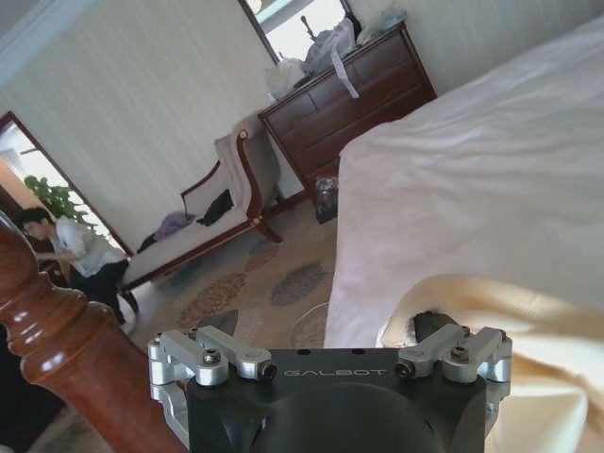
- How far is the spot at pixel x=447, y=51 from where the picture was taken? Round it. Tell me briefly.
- About 288 centimeters.
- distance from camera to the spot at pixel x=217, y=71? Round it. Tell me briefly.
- 312 centimeters or so.
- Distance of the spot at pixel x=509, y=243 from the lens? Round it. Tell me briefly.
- Around 43 centimeters.
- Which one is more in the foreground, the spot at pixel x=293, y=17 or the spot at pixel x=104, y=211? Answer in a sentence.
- The closer one is the spot at pixel x=293, y=17.
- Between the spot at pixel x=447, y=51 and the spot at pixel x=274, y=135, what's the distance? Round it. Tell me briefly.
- approx 151 centimeters
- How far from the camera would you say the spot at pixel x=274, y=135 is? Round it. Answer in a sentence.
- That's 281 centimeters.
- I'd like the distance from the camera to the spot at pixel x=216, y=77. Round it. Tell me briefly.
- Roughly 314 centimeters from the viewpoint.
